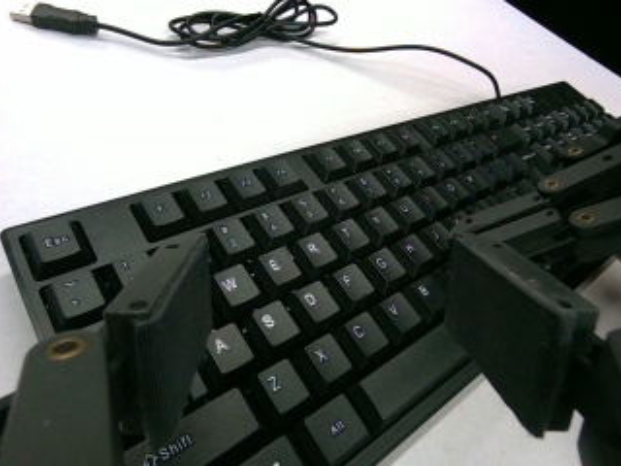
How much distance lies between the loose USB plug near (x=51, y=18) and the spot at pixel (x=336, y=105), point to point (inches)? 7
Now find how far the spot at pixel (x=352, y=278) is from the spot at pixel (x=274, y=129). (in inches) 5
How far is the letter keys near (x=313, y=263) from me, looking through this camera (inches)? 7
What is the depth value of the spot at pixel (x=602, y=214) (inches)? 6
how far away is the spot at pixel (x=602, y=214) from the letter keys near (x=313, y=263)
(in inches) 4
